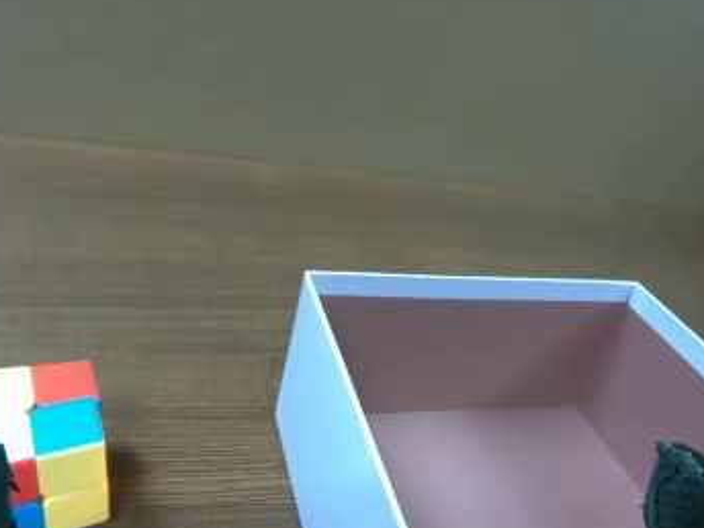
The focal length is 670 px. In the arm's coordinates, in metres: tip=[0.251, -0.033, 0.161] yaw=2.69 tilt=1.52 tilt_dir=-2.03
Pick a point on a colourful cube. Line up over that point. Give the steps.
Colourful cube: pixel (39, 451)
Going straight down, the gripper lands: below the picture
Offset right in the picture ≈ -0.082 m
Offset up in the picture ≈ 0.105 m
Picture right, in the arm's axes = (cos(yaw), sin(yaw)) = (cos(2.69), sin(2.69)) = (-0.900, 0.436)
Picture up, in the arm's axes = (-sin(yaw), cos(yaw)) = (-0.436, -0.900)
Move = offset right × picture right + offset up × picture up = -0.082 × (-0.900, 0.436) + 0.105 × (-0.436, -0.900) = (0.028, -0.130) m
New position = tip + move = (0.251, -0.033) + (0.028, -0.130) = (0.279, -0.163) m
Length of the move = √(0.028² + (-0.130)²) = 0.133 m
Lined up before moving (within 0.02 m)? 0.133 ≥ 0.02, so no
